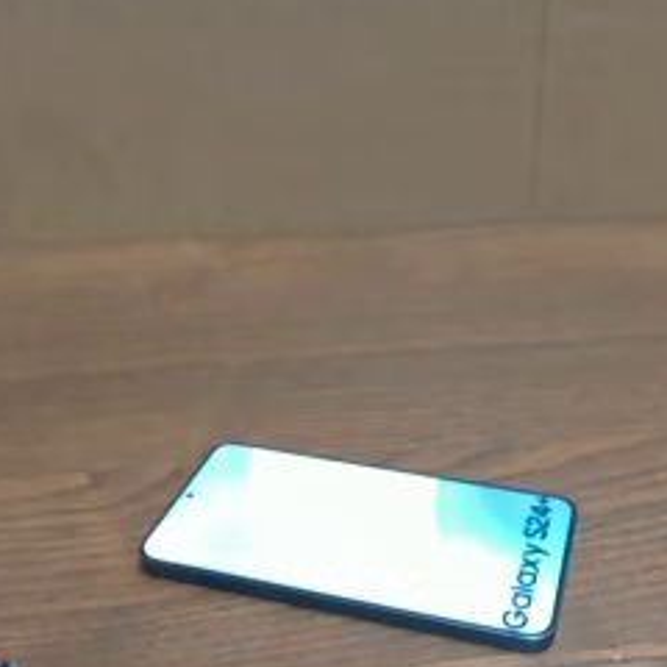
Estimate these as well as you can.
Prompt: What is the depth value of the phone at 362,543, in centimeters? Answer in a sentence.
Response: The range from the camera to the phone at 362,543 is 34 cm.

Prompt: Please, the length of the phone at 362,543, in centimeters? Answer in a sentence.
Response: The overall length of the phone at 362,543 works out to 16 cm.

